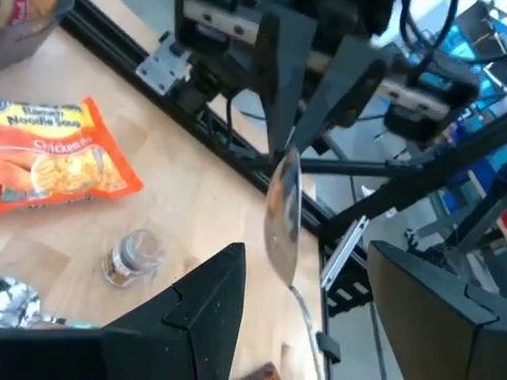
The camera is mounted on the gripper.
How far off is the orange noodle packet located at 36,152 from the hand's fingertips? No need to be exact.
29 centimeters
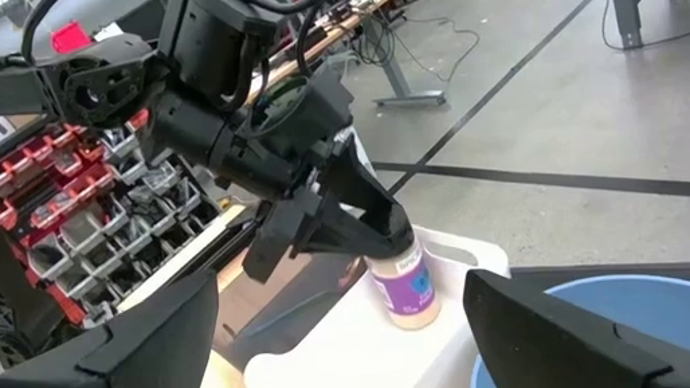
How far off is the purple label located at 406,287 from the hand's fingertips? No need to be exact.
27 centimeters
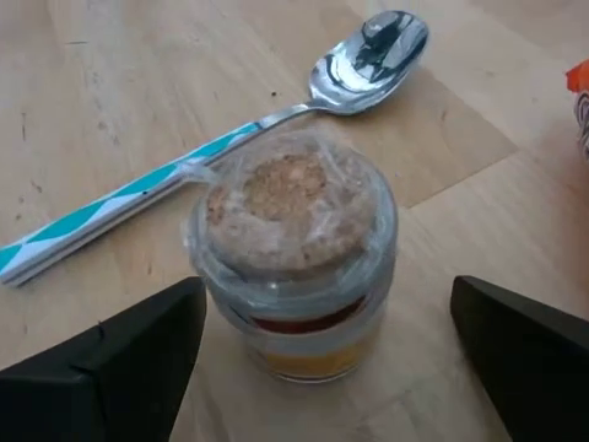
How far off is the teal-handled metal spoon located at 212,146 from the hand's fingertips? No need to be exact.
7 centimeters
